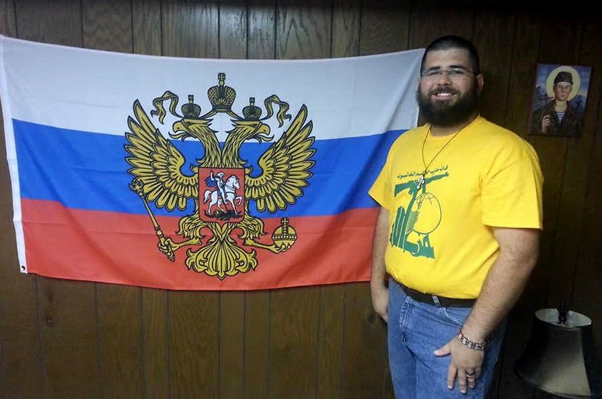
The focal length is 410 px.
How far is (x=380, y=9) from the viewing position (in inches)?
59.9

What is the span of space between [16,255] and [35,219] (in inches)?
7.6

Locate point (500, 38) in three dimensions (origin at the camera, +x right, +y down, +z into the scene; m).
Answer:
(0.75, -0.61, 1.54)

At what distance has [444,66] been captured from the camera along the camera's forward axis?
47.6 inches

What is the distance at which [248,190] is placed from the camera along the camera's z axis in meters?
1.55

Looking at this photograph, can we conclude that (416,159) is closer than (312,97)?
Yes

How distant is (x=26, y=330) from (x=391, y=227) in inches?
59.4

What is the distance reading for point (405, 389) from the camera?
140cm

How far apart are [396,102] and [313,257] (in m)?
0.67

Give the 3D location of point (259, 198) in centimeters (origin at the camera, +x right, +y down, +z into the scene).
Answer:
(-16, 0, 156)

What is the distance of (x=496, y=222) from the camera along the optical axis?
1.05m

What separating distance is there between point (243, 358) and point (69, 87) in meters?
1.24

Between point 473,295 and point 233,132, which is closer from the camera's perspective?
point 473,295

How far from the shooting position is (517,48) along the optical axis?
1.54 m

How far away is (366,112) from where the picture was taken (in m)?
1.53

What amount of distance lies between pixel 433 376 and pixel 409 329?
144 millimetres

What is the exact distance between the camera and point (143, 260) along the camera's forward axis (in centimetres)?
158

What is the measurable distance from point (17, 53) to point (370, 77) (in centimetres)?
127

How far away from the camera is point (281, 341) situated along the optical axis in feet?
5.56

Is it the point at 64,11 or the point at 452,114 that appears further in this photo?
the point at 64,11

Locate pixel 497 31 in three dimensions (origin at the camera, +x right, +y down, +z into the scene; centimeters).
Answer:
(73, -63, 154)
